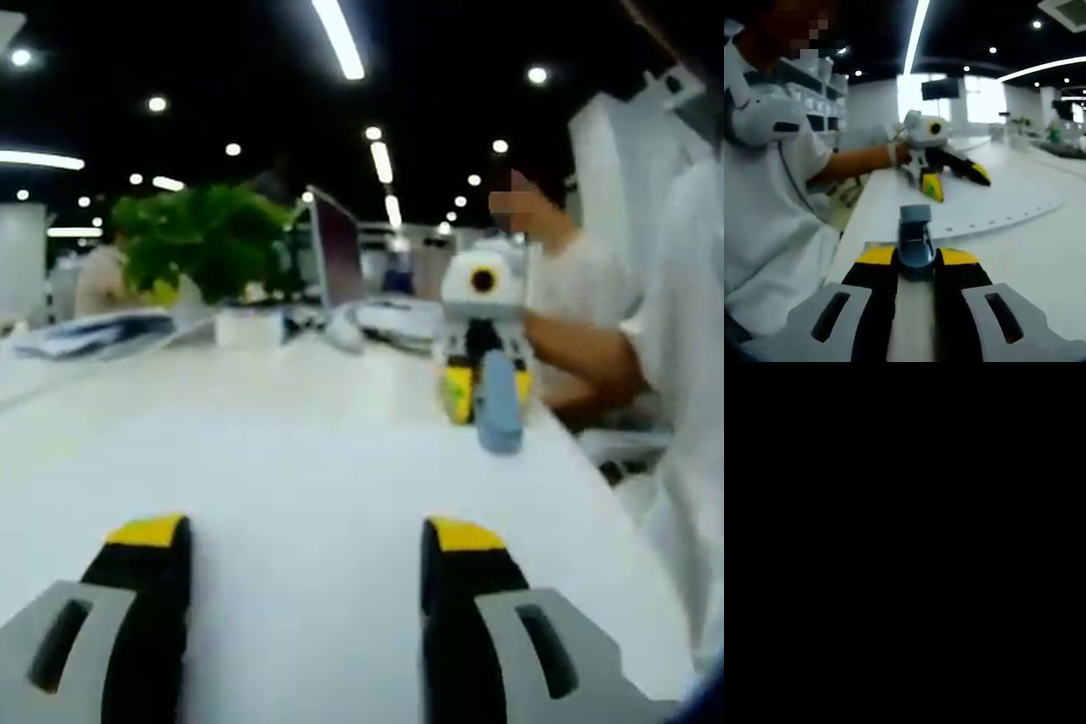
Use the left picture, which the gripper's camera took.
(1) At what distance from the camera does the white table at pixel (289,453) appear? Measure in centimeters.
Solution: 18.1 cm.
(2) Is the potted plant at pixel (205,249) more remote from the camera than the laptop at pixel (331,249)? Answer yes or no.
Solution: No.
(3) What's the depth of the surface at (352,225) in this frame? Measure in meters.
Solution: 0.786 m.
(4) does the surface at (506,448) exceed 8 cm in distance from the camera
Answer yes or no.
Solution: Yes.
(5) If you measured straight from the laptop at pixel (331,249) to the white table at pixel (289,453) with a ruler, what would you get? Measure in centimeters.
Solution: 48.5 cm.
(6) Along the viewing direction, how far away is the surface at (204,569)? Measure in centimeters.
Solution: 9.0 cm.
